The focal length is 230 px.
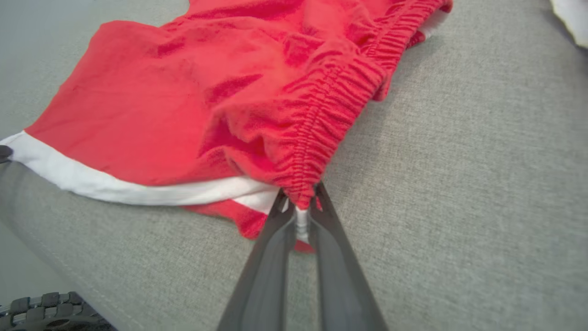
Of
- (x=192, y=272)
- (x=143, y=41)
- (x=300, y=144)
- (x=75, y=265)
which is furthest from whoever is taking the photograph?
(x=143, y=41)

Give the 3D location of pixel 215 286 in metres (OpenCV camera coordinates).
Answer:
(-0.039, 0.060, 0.110)

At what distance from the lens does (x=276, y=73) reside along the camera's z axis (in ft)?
0.430

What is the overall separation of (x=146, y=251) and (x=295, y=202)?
0.334ft

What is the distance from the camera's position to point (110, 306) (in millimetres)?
123

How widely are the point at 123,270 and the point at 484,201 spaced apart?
19.3 centimetres

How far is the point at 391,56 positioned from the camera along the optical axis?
0.119 meters

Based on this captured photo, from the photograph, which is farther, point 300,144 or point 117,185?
point 117,185

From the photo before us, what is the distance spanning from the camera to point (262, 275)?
0.197 feet

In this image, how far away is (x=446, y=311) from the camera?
0.085 m

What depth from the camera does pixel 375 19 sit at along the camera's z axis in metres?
0.131

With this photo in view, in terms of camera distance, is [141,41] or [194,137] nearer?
[194,137]

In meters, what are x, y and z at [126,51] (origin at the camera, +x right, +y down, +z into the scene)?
(-0.149, -0.101, 0.195)

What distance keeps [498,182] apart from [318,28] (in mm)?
127

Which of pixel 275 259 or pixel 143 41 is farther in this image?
pixel 143 41

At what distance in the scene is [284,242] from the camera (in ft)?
0.228

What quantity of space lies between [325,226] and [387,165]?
6.2cm

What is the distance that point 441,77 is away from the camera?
13.7 cm

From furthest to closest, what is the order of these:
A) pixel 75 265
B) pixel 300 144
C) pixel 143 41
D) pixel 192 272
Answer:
pixel 143 41, pixel 75 265, pixel 192 272, pixel 300 144

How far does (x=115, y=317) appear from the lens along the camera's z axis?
0.395ft

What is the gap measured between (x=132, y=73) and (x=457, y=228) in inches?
9.90

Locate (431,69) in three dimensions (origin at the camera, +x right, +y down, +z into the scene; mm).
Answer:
(89, -62, 143)

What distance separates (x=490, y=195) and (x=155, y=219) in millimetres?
175
